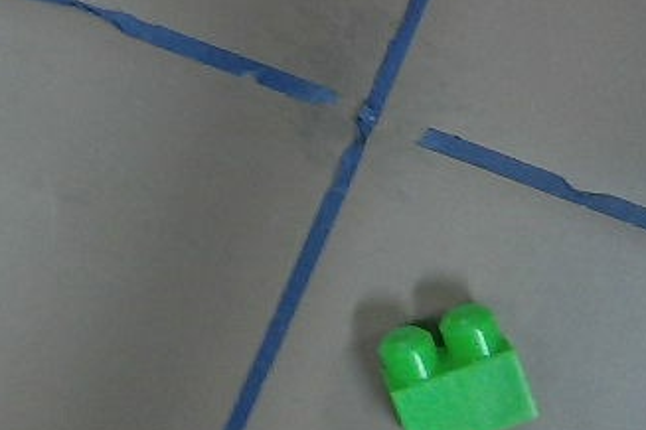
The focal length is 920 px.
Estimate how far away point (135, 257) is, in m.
0.461
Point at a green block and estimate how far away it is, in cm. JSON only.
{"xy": [463, 389], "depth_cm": 43.8}
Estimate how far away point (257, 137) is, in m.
0.447
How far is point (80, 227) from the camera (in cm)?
45.8
